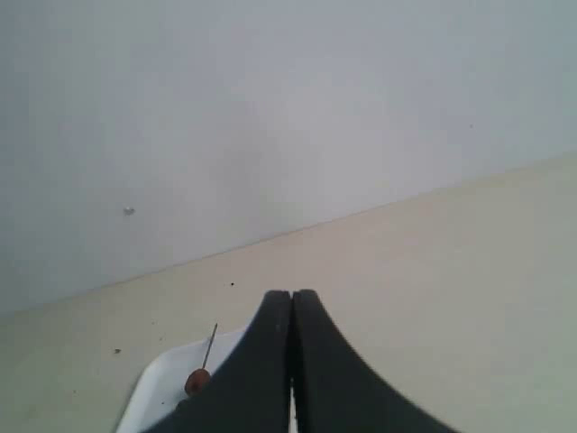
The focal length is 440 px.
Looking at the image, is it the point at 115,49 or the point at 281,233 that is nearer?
the point at 115,49

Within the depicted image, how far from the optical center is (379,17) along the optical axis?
56.6 centimetres

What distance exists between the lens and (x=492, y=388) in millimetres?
340

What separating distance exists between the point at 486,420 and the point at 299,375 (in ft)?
0.967

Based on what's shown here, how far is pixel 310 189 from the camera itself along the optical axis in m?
0.687

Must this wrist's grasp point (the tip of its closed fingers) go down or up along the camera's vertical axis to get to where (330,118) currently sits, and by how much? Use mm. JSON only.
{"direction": "up", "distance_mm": 149}

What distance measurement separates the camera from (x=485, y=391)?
0.340 m

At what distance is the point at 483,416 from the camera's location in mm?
323

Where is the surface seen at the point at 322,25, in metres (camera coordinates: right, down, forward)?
(0.046, -0.225, 0.579)

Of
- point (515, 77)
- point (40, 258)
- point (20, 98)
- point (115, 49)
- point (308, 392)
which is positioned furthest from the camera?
point (40, 258)

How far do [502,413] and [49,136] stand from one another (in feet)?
2.297

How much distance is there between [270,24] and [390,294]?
37.3cm

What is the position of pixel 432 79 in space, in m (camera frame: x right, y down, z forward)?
(0.193, -0.158, 0.592)

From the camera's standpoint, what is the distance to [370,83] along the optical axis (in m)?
0.604

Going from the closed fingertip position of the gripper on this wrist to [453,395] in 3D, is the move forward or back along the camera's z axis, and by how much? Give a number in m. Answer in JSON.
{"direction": "forward", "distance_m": 0.227}

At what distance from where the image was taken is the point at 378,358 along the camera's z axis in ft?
1.345

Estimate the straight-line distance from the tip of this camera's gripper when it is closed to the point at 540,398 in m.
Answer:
0.290

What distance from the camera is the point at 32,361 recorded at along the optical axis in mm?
660

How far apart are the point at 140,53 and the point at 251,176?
23.4 centimetres

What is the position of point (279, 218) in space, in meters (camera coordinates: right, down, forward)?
(-0.013, 0.032, 0.718)

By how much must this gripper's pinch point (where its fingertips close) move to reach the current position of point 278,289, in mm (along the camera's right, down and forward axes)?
(-13, 84, 460)

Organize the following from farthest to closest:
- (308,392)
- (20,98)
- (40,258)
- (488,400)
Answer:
1. (40,258)
2. (20,98)
3. (488,400)
4. (308,392)

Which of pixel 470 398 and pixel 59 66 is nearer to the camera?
pixel 470 398

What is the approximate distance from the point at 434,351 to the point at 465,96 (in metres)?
0.356

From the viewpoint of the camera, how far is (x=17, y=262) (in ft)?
2.723

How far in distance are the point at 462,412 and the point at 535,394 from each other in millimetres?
52

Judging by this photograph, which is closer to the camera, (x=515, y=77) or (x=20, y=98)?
(x=515, y=77)
